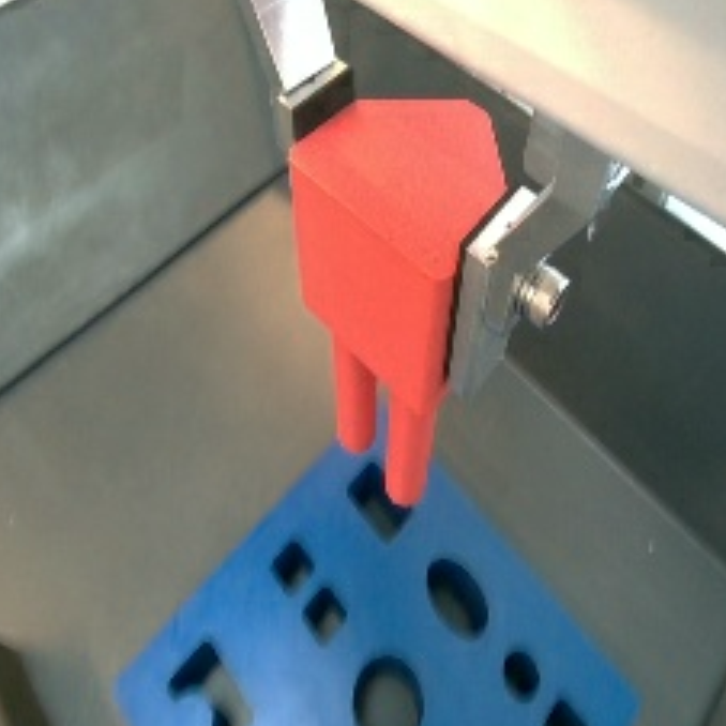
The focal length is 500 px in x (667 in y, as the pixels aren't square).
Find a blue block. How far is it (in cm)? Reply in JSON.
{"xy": [338, 595], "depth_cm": 32.7}
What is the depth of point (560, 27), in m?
0.067
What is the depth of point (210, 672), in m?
0.342
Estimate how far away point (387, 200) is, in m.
0.120
